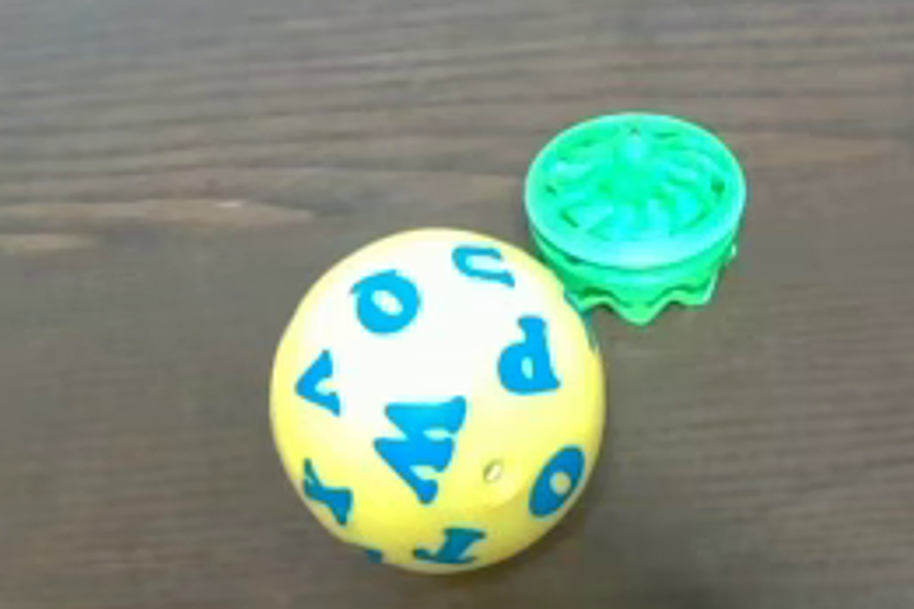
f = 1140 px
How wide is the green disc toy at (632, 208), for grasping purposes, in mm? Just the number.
49
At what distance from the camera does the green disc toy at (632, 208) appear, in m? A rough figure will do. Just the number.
0.27
